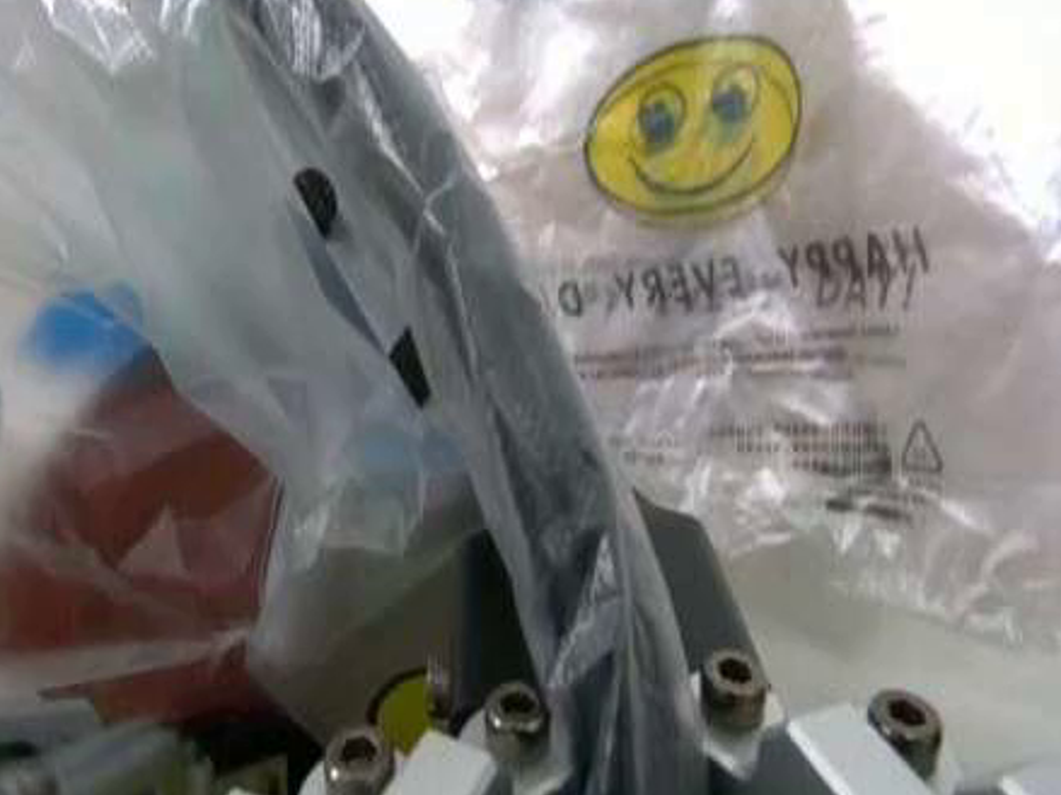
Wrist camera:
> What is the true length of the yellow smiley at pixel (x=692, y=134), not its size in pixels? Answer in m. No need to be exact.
0.10 m
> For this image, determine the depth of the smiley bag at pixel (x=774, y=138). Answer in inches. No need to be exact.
14 in
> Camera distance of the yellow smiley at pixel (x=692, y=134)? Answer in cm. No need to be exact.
39 cm
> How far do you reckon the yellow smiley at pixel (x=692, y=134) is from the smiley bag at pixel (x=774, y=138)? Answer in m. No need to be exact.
0.04 m
